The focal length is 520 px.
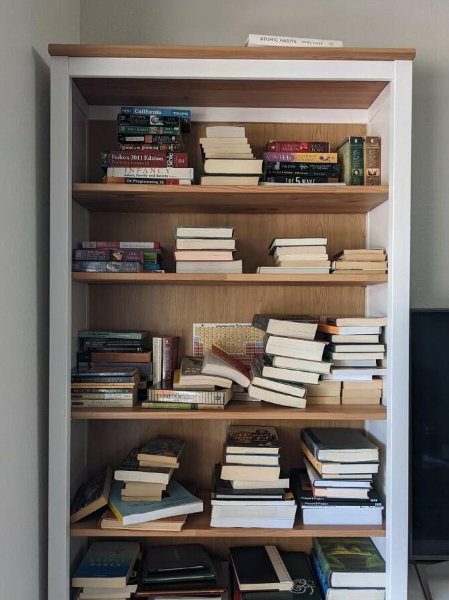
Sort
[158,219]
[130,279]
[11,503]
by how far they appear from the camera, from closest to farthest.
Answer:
[11,503] < [130,279] < [158,219]

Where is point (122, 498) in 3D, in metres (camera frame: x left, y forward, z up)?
(0.30, 1.50, -0.57)

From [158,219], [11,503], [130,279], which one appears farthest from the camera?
[158,219]

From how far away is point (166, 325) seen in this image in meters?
1.74

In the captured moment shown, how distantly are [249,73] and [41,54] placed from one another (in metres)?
0.58

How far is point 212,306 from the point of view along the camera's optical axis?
1.74 m

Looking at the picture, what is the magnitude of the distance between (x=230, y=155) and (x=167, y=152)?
0.60 feet

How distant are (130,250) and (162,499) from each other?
724 mm

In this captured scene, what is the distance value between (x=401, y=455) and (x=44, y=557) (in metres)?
1.04

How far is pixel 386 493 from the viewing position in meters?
1.46

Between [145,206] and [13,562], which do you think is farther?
[145,206]

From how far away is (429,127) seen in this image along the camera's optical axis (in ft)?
5.90

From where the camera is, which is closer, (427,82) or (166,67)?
(166,67)

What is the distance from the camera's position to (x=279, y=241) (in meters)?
1.53

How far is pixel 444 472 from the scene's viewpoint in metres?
1.49

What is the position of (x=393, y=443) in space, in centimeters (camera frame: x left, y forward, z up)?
(-47, 144, -40)

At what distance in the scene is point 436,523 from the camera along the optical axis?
4.84 ft

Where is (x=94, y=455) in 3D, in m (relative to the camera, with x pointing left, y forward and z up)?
(0.44, 1.74, -0.52)

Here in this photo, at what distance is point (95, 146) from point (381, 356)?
1.13 metres

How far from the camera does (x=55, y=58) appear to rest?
4.66ft

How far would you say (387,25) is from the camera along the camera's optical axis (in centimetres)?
180

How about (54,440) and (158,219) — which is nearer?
(54,440)

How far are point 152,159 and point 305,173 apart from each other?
0.45 m
